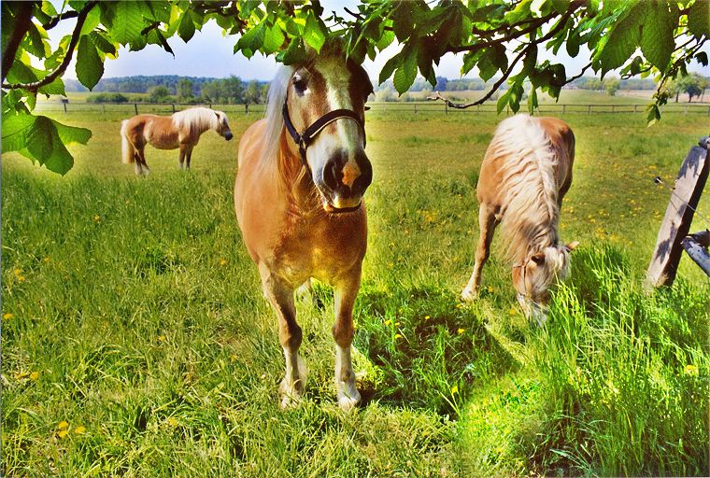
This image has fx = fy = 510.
The camera is separated from the palomino horse seen at (307, 202) by 2.30m.
The camera is separated from the spot at pixel (168, 280) by 2.81m.
The camera is separated from the weathered wooden post seen at (678, 215) by 3.26m.
